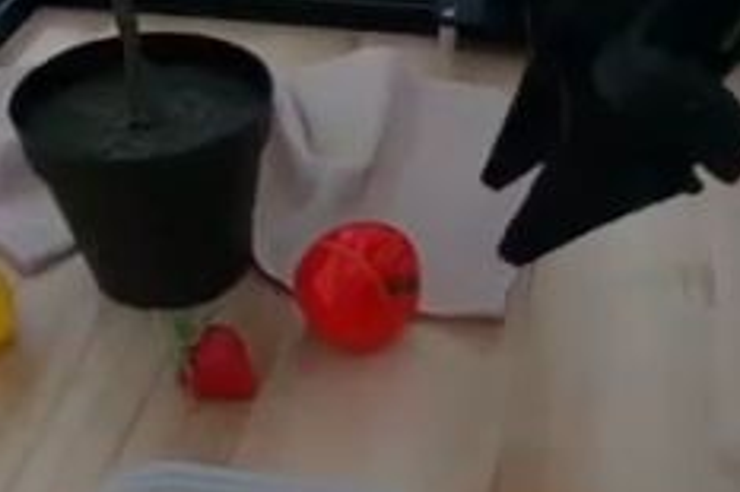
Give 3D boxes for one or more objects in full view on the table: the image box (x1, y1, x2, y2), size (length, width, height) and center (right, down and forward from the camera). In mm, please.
- red strawberry: [181, 324, 260, 400], [31, 21, 25], [-68, 55, 460] mm

